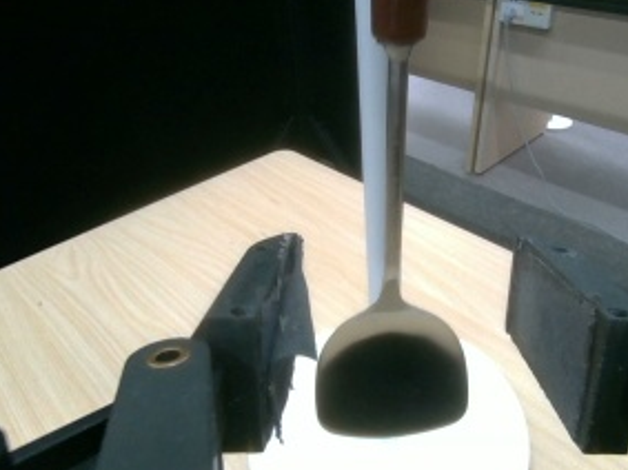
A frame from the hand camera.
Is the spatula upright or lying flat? The spatula is upright, with its handle at the top and its blade at the bottom.
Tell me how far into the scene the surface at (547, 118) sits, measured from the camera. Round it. 210 centimetres
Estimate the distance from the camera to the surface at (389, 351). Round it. 23 centimetres
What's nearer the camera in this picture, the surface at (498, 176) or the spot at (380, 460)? the spot at (380, 460)
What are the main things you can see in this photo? Spatula, white pole, round white base, wooden table, gripper jaws
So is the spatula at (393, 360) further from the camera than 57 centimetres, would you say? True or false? false
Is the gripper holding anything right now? No, its jaws are open and nothing is gripped between them.
